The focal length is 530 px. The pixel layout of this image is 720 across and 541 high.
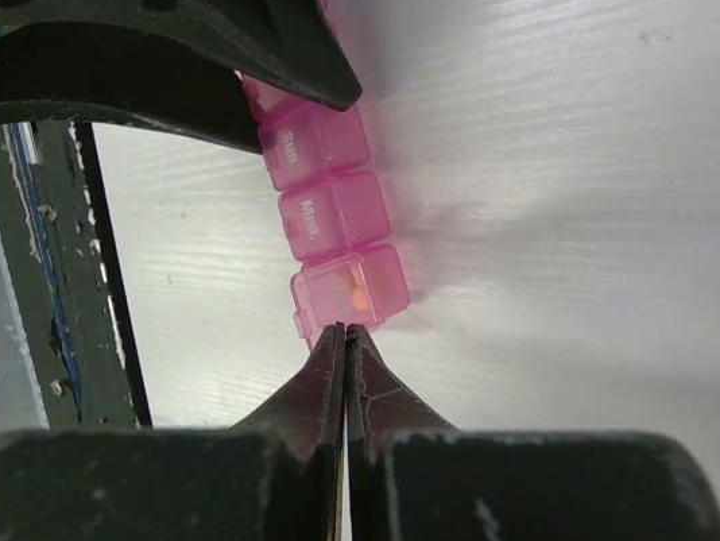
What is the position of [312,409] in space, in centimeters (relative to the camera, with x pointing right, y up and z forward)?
(-0.8, -2.3, 8.6)

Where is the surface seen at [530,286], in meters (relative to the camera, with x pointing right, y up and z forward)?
(0.059, -0.006, 0.183)

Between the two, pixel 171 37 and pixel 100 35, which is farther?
pixel 100 35

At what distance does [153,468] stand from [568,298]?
0.166m

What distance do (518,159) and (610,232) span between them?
37 millimetres

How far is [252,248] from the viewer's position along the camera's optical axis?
0.248 m

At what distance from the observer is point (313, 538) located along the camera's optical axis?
0.057 meters

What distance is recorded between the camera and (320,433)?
2.95 inches

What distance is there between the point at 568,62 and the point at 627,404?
11.1cm

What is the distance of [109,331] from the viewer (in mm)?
326

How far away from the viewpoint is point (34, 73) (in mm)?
150

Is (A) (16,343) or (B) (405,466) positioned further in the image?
(A) (16,343)

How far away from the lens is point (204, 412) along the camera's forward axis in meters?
0.296

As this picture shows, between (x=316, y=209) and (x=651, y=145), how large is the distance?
109 mm

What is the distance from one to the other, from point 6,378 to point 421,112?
0.406 m

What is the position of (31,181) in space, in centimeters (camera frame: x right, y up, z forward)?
(-21.0, 5.7, 33.2)

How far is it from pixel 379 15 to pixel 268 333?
0.148 meters

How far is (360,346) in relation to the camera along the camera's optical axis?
0.401 feet

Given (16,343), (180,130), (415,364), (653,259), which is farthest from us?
(16,343)

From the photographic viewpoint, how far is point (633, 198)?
0.160 metres

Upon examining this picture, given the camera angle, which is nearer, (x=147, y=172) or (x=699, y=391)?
(x=699, y=391)

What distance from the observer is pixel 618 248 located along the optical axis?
0.165 metres

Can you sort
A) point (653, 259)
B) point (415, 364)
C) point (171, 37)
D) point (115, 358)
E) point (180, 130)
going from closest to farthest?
point (171, 37) → point (653, 259) → point (180, 130) → point (415, 364) → point (115, 358)
